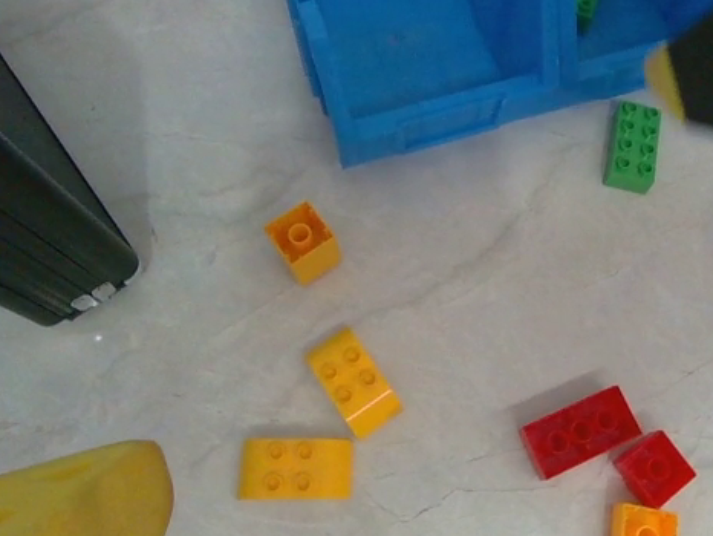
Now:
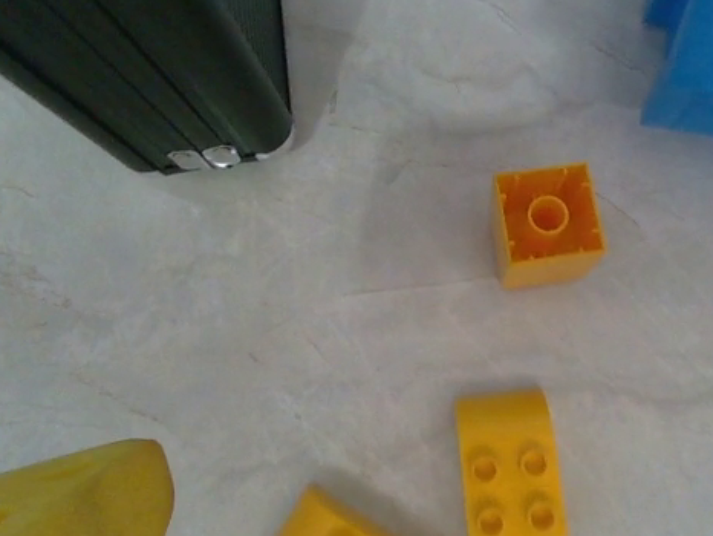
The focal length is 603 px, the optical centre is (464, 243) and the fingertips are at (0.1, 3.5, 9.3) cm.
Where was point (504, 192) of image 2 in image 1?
[272, 233]
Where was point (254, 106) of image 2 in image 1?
[112, 252]
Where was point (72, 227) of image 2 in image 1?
[18, 384]
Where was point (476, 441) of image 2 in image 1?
[320, 363]
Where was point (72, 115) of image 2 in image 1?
[7, 300]
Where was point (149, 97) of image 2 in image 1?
[50, 265]
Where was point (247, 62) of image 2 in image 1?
[99, 227]
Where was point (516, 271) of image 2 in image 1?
[298, 269]
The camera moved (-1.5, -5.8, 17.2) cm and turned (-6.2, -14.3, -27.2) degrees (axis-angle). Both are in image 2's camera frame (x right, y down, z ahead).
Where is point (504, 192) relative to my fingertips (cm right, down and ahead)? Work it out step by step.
Same point in image 1: (272, 233)
Lens distortion: small
With the camera's turn undone = (272, 233) rotated by (6.2, 14.3, 27.2) degrees = (462, 121)
Disparity in y = 121 - 192 = -71 px
Pixels from centre = 121 - 243 = -122 px
Depth = (focal length · move down - pixels from centre · move ahead) / disparity = (603 · (-5.8) - (-122) · 17.2) / (-71) = (-3497.4 - (-2098.4)) / (-71) = -1399 / (-71) = 19.7 cm
Right of the camera = (x - centre x) · depth / focal length = (504 - 464) · 19.7 / 603 = 1.3 cm
Down from the camera = (y - centre y) · depth / focal length = (192 - 243) · 19.7 / 603 = -1.7 cm
Offset = (right, down, depth) - fingertips = (1.3, -1.7, 19.7) - (0.1, 3.5, 9.3) = (1.2, -5.2, 10.4) cm
Is that point where the fingertips would close? no
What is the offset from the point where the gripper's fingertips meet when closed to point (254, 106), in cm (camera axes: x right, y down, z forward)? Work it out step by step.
Same point in image 1: (112, 252)
Lens distortion: small
With the camera's turn undone = (112, 252) rotated by (6.2, 14.3, 27.2) degrees = (328, 75)
Disparity in x = 328 - 254 = 74 px
Pixels from centre = 328 - 464 = -136 px
Depth = (focal length · move right - pixels from centre · move ahead) / disparity = (603 · (-1.5) - (-136) · 17.2) / 74 = (-904.5 - (-2339.2)) / 74 = 1434.7 / 74 = 19.4 cm
Right of the camera = (x - centre x) · depth / focal length = (254 - 464) · 19.4 / 603 = -6.8 cm
Down from the camera = (y - centre y) · depth / focal length = (106 - 243) · 19.4 / 603 = -4.4 cm
Offset = (right, down, depth) - fingertips = (-6.8, -4.4, 19.4) - (0.1, 3.5, 9.3) = (-6.9, -7.9, 10.1) cm
Is that point where the fingertips would close? no
